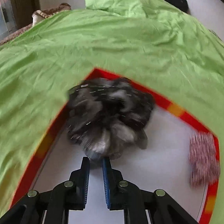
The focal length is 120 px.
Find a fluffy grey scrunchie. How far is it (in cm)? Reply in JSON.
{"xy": [109, 112], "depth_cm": 10.6}
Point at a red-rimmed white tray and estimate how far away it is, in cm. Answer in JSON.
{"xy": [175, 110], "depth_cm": 15.3}
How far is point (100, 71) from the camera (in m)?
0.15
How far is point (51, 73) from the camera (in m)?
0.17
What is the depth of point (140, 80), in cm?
19.0
